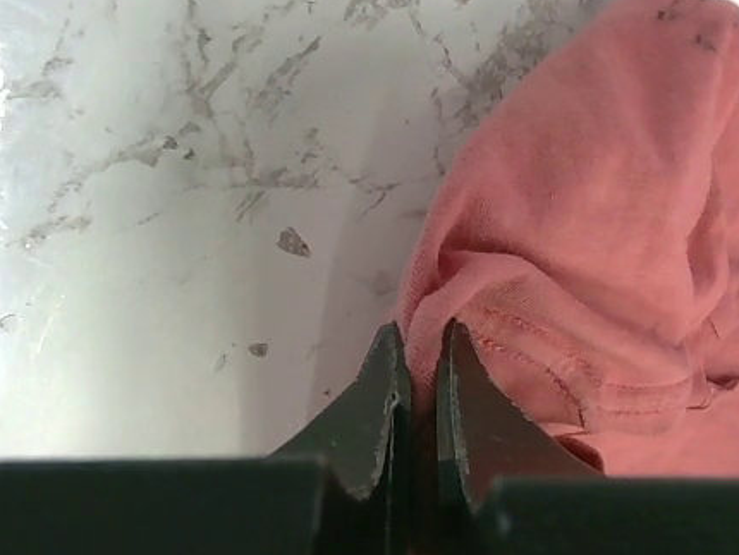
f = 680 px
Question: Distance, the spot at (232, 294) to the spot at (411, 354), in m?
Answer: 0.09 meters.

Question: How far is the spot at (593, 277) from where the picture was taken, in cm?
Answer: 19 centimeters.

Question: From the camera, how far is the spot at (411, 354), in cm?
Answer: 12 centimeters.

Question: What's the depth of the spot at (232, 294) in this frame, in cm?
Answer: 20 centimeters.

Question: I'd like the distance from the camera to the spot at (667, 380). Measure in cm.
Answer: 22 centimeters.

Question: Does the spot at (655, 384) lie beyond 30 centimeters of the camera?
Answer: No.

